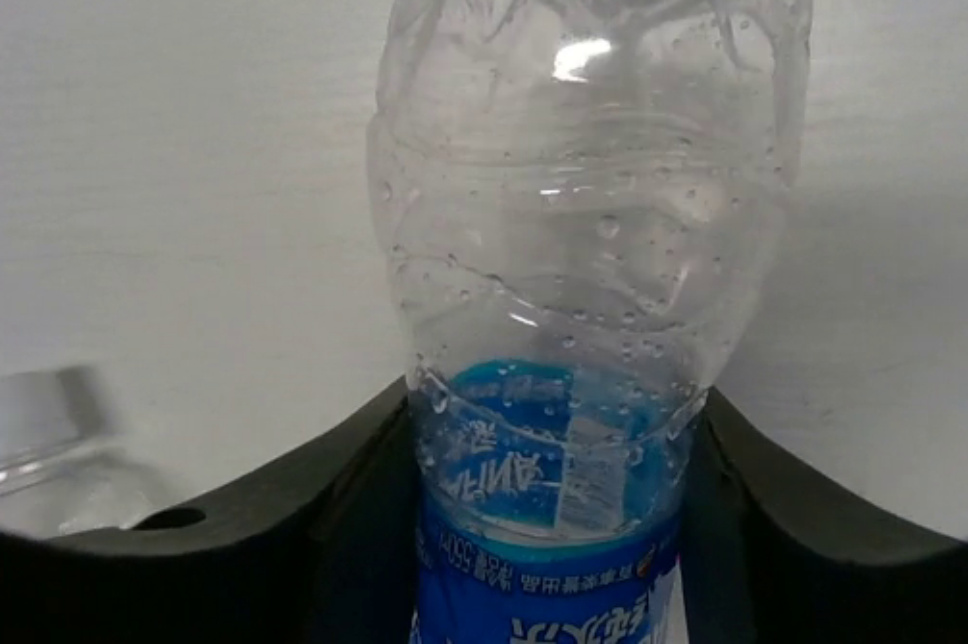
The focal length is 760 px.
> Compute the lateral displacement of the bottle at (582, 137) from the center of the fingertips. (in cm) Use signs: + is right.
0.5
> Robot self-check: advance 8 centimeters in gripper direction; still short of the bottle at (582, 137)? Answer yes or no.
no
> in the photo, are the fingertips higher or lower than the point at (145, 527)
higher
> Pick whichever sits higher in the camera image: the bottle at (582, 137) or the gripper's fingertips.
the bottle at (582, 137)
